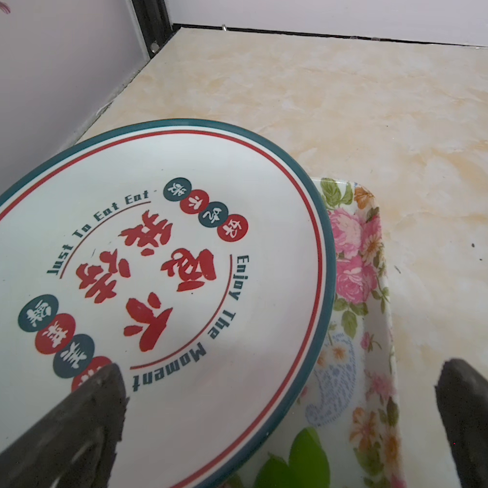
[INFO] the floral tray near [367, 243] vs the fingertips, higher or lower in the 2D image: higher
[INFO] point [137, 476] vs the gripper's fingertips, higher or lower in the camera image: lower
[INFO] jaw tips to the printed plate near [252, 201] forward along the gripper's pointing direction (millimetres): 110
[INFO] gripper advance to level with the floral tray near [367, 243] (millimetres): 96
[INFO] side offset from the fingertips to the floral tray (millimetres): right: 52
